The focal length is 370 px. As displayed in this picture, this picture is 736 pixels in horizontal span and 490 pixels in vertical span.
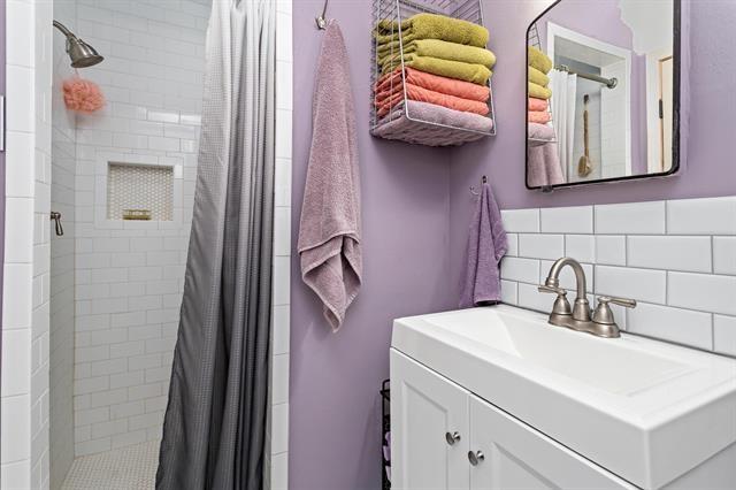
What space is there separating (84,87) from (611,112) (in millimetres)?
2247

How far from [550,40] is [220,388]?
5.03 feet

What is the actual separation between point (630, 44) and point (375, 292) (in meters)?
1.06

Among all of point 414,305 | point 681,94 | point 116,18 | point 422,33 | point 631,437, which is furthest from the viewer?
point 116,18

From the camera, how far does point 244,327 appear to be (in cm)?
125

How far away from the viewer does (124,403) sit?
2.09 meters

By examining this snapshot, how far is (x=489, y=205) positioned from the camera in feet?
4.44

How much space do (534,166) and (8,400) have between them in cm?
159

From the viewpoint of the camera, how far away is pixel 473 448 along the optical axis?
79 centimetres

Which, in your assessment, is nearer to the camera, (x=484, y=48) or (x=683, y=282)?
(x=683, y=282)

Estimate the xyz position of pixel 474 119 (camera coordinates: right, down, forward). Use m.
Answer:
(0.36, -0.42, 1.25)

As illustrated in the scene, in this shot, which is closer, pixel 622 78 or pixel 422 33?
pixel 622 78

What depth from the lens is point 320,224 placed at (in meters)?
1.19

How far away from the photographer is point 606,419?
1.79 feet

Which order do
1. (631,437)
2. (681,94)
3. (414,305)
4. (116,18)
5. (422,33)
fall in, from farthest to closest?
(116,18) → (414,305) → (422,33) → (681,94) → (631,437)

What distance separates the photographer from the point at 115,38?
2.04 metres

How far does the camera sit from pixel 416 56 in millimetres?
1174

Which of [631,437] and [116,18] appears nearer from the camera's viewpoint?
[631,437]

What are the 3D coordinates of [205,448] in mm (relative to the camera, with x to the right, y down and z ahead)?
(-514, 641, 1180)

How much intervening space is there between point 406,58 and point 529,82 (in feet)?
1.33

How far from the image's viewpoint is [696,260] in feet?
2.72

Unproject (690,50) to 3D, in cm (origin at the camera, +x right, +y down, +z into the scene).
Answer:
(74, -44, 85)

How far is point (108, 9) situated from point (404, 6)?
169cm
